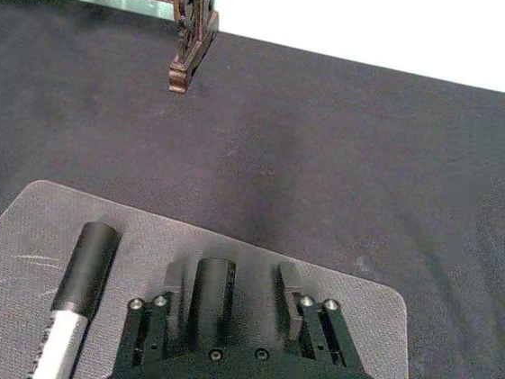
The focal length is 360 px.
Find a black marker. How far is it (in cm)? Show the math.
Location: (76, 302)
Edge pixels: (55, 296), (95, 312)
Size in pixels = √((95 - 55)² + (312 - 296)²) = 43 px
Actual size ≈ 2.0 cm
Distance = focal length · actual size / size in pixels = 360 · 2.0 / 43 = 16.7 cm
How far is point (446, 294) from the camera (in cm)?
19.2
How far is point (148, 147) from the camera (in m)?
0.250
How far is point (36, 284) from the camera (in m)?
0.183
